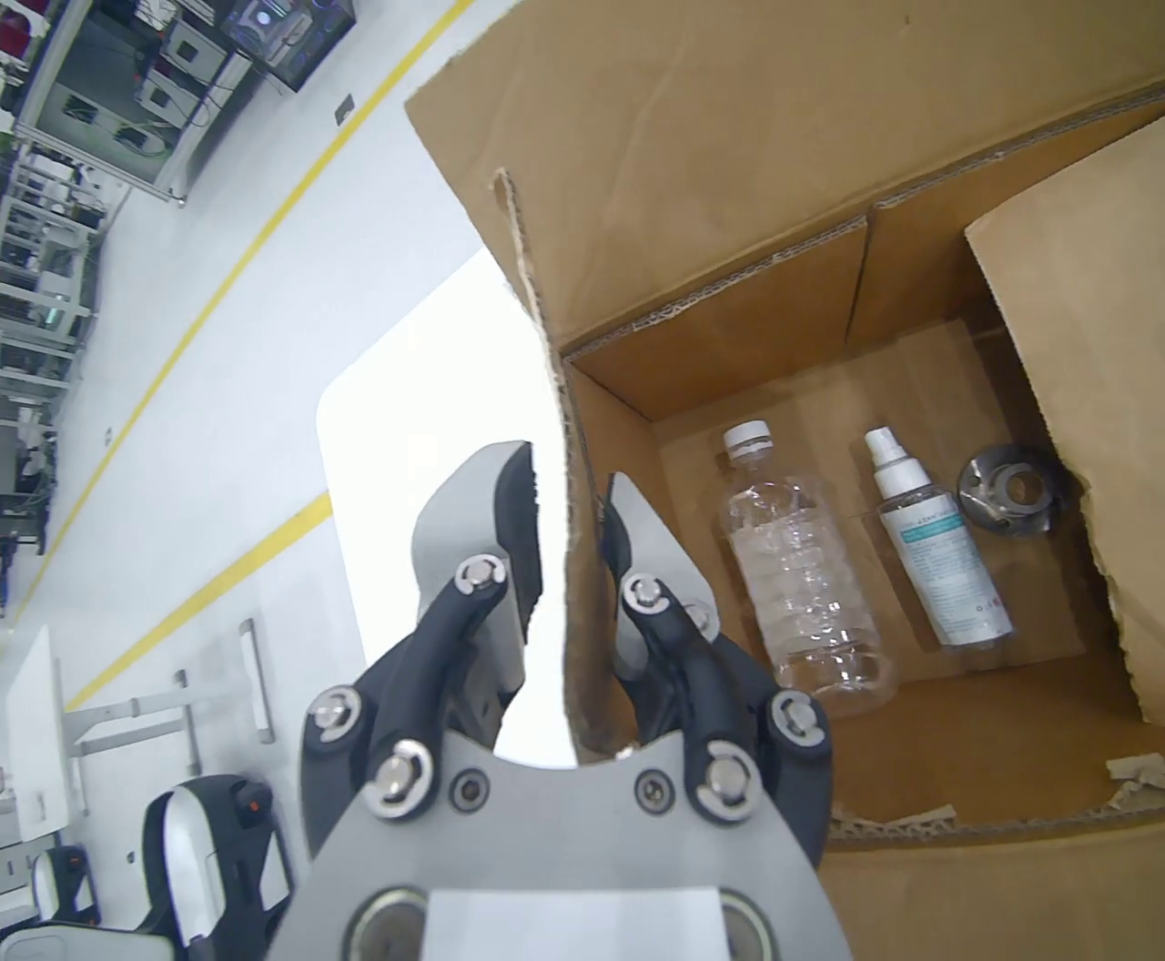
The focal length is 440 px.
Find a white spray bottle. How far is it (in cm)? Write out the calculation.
Location: (936, 554)
Edges: (878, 427), (985, 649)
Size in the image = √((985 − 878)² + (649 − 427)²) = 246 px
Physical size ≈ 14.1 cm
Depth = focal length × physical size / size in the image = 440 × 14.1 / 246 = 25.2 cm
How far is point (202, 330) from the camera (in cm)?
209.1
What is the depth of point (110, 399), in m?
2.655
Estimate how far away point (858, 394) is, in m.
0.294
